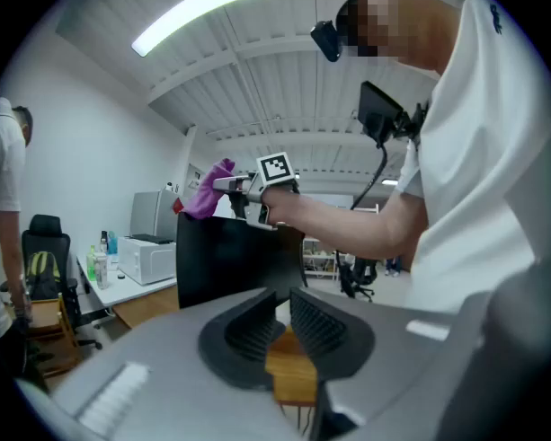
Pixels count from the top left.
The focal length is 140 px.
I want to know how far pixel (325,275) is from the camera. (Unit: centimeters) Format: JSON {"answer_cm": 307.5}
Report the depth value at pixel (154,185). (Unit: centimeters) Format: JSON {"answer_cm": 143.5}
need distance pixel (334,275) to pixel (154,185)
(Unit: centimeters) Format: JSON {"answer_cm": 368.4}
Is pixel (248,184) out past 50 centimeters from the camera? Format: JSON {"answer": false}
